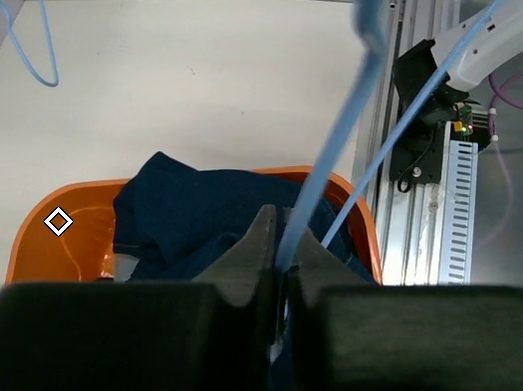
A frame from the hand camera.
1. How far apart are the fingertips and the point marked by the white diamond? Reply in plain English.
Looks like 405 millimeters.
